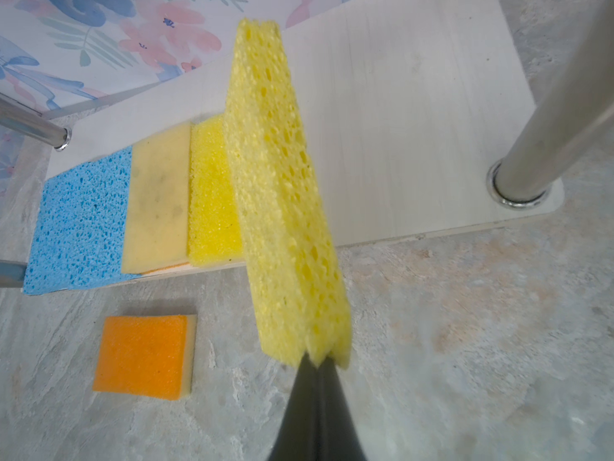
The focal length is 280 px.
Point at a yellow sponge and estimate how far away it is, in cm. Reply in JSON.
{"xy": [311, 291], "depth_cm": 8.4}
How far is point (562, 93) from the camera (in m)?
0.091
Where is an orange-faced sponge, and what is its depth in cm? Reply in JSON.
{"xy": [147, 345], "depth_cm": 28.5}
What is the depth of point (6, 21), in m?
0.373
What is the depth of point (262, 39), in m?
0.103
